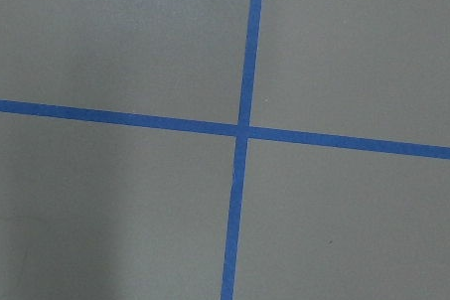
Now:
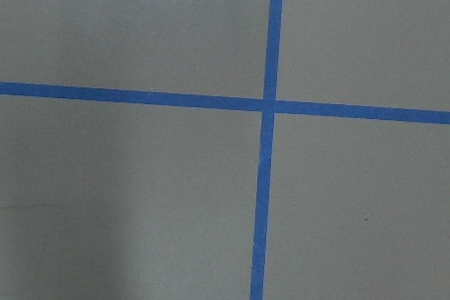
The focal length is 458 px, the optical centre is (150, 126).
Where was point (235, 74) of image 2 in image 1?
[213, 100]
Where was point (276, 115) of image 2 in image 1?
[249, 140]
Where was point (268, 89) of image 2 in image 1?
[243, 116]
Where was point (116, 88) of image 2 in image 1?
[101, 109]
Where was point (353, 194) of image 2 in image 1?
[319, 217]
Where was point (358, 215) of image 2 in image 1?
[323, 237]
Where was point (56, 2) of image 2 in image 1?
[48, 27]
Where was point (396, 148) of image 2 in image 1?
[361, 175]
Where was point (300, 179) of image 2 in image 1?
[270, 201]
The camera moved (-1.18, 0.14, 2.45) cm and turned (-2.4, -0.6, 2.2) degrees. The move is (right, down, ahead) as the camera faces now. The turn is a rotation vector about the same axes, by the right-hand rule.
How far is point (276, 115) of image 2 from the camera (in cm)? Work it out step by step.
In image 1: (249, 140)
Lens distortion: small
Corrected for the turn = (249, 140) rotated by (2.4, 0.6, -2.2) degrees = (254, 117)
Parallax in x = 254 - 276 = -22 px
Pixels from centre = 254 - 150 = 104 px
Depth = (focal length * move right - pixels from centre * move ahead) / parallax = (458 * (-1.18) - 104 * 2.45) / (-22) = (-540.44 - 254.8) / (-22) = -795.24 / (-22) = 36.1 cm
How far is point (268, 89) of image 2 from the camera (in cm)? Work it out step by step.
In image 1: (243, 116)
Lens distortion: small
Corrected for the turn = (243, 116) rotated by (2.4, 0.6, -2.2) degrees = (247, 93)
Parallax in x = 247 - 268 = -21 px
Pixels from centre = 247 - 150 = 97 px
Depth = (focal length * move right - pixels from centre * move ahead) / parallax = (458 * (-1.18) - 97 * 2.45) / (-21) = (-540.44 - 237.65) / (-21) = -778.09 / (-21) = 37.1 cm
